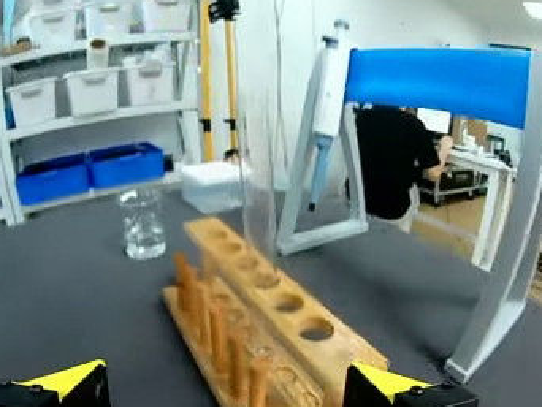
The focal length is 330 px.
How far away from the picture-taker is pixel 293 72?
270.0cm

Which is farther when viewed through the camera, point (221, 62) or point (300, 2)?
point (300, 2)

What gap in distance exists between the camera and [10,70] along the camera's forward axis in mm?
1430

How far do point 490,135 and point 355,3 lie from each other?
2.274 meters

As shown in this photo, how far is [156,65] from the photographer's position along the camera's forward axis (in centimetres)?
161.8

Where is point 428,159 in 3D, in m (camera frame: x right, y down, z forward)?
(0.808, -0.245, 1.572)

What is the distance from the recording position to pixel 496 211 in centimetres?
155.9

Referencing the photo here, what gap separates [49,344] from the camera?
0.843 feet

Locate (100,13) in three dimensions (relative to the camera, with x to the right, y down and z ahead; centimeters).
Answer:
(-87.8, -109.2, 145.5)

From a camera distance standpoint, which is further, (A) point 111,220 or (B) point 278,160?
(B) point 278,160

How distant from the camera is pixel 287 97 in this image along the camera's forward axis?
273.1 centimetres

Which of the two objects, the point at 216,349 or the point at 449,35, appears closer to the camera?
the point at 216,349

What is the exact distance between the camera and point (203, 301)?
24.3 cm

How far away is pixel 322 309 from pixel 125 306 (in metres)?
0.239

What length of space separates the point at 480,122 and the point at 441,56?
3.552m

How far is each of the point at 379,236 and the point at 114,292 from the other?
390 mm

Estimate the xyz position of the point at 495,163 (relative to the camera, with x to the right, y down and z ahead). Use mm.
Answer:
(1195, -250, 1482)

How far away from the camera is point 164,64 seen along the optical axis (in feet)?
5.279

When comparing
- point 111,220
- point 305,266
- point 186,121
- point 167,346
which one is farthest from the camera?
point 186,121

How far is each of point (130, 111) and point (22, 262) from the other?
1.411m

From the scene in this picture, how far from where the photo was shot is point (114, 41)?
59.72 inches

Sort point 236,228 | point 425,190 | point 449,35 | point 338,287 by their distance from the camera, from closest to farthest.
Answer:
point 338,287 < point 236,228 < point 425,190 < point 449,35

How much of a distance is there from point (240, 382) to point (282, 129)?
268.7cm
